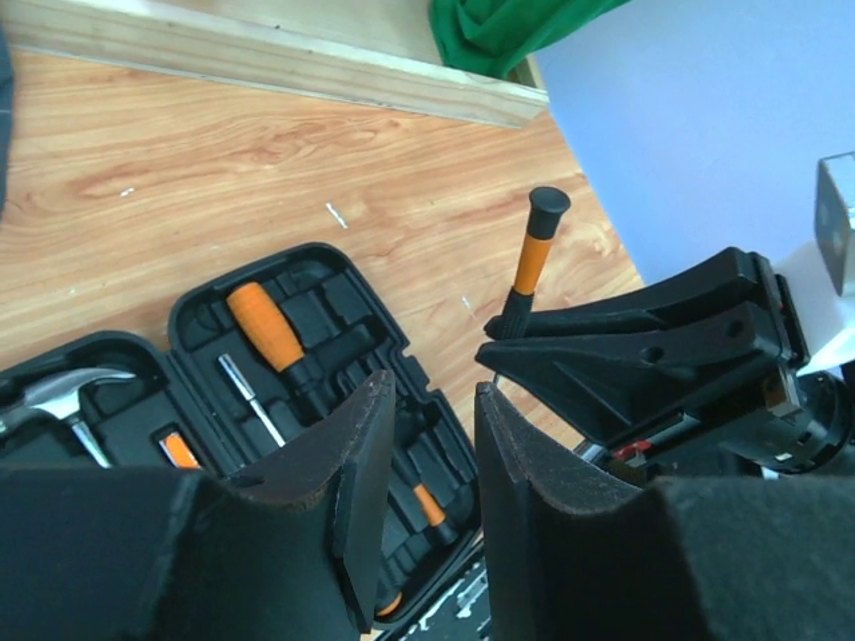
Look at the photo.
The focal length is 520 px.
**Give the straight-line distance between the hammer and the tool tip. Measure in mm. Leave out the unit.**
243

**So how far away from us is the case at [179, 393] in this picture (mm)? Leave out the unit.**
305

